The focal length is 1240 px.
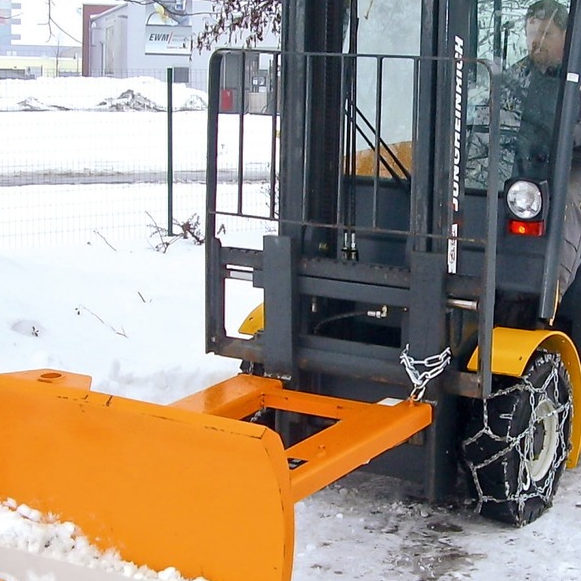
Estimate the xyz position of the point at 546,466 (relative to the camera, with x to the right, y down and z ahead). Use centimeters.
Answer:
(112, 77, 548)

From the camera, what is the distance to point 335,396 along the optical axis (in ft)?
17.8

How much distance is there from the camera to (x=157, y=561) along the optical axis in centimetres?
394

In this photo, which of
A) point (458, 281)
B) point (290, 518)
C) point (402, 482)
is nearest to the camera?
point (290, 518)

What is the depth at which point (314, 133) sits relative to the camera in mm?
5188

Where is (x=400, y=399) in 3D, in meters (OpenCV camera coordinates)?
(0.45, 0.44, 5.09)

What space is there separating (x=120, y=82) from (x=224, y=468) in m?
34.5

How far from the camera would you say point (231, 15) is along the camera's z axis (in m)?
12.1

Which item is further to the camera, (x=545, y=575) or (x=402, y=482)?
(x=402, y=482)

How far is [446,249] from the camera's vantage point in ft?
15.9

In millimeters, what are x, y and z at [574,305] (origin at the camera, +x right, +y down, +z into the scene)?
(1275, 67, 5604)

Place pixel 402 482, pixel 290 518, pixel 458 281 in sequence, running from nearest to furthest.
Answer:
pixel 290 518 → pixel 458 281 → pixel 402 482

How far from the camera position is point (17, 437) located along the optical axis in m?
4.10

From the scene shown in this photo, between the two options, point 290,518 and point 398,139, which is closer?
point 290,518

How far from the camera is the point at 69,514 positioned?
4074mm

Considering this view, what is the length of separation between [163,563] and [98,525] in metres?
0.26

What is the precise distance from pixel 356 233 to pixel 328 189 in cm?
33

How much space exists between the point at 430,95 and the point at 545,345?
1233 millimetres

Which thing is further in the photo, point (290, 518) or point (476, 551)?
point (476, 551)

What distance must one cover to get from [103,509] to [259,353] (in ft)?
4.65

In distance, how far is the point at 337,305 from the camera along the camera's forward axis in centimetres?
536

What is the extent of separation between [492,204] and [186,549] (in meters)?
1.66

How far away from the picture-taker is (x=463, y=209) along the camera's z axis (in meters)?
5.25
